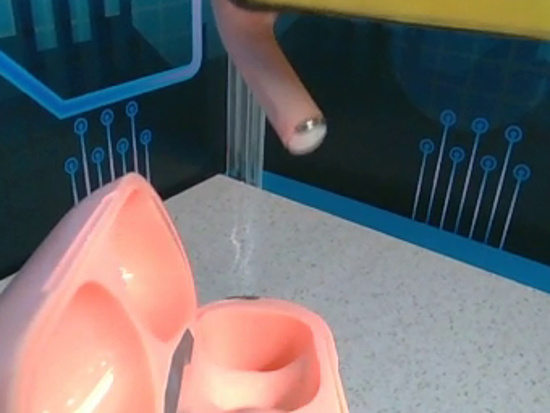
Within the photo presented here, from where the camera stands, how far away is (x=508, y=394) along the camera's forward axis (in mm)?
513

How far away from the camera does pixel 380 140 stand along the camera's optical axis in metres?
0.783

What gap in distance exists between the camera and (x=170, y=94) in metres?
0.763

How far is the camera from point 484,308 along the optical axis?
0.618 meters

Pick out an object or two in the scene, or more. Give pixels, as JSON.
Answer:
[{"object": "open pink case", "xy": [84, 410]}]

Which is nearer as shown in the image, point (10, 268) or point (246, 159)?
point (10, 268)

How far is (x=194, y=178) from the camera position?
84.7 cm

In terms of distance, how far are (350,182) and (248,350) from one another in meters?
0.759

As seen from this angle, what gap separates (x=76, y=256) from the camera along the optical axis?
0.058 meters

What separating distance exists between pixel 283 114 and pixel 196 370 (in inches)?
1.31

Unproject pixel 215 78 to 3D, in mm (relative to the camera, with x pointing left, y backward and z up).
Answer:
(77, -826, 165)

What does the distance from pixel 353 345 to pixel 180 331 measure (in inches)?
19.79

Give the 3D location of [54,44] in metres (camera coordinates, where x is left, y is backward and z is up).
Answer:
(0.214, -0.611, 0.157)

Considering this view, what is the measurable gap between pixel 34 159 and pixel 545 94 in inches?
20.51

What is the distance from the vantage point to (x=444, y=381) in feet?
1.715

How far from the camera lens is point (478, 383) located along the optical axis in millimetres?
523

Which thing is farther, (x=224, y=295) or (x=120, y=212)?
(x=224, y=295)

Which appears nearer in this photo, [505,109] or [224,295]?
[224,295]
